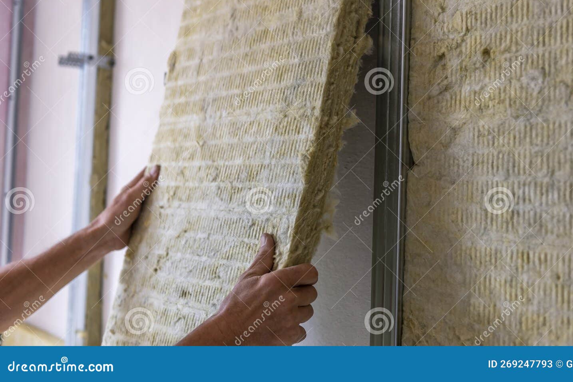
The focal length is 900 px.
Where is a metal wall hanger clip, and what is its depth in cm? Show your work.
Pixel: (86, 60)
Edges: (57, 58), (115, 62)
Apparent size = √((115 - 57)² + (62 - 58)²) = 58 px
Actual size ≈ 12.5 cm
Depth = focal length · actual size / apparent size = 900 · 12.5 / 58 = 194.0 cm
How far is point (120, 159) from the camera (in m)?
1.891
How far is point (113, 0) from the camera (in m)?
1.975
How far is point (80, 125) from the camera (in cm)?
196.8
